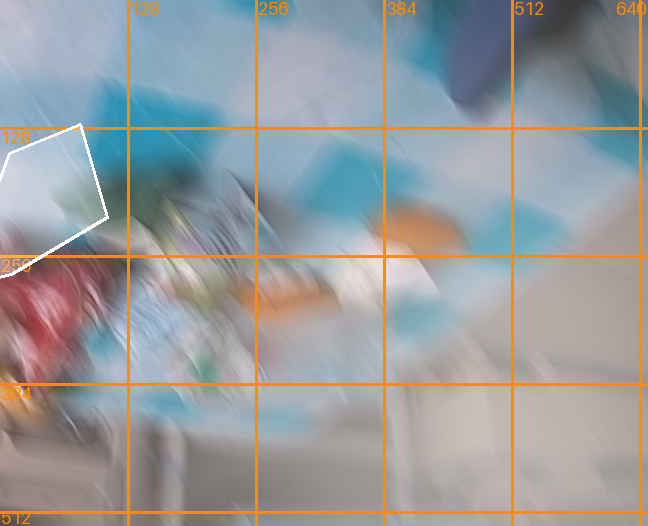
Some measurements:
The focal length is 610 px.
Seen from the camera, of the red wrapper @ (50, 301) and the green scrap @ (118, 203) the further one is the red wrapper.
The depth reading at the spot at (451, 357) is 61.7 inches.
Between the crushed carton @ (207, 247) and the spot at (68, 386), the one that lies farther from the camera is the spot at (68, 386).
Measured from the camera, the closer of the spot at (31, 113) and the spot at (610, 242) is the spot at (31, 113).
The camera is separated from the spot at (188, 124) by 10.0 inches.
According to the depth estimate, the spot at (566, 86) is 10.2 inches from the camera.
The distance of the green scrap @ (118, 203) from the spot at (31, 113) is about 2.2 inches.
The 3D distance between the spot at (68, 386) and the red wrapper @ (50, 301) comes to 8.1 inches.
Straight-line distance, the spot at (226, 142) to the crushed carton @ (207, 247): 1.9 inches.
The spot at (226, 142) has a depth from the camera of 10.5 inches.
